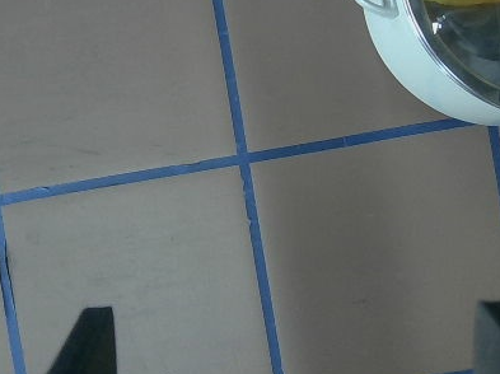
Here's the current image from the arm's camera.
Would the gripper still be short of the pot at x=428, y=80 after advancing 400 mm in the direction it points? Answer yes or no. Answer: no
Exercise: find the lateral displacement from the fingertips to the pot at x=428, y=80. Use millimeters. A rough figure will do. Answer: I'd say 135 mm right.
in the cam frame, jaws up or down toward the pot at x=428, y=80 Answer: In the picture, up.
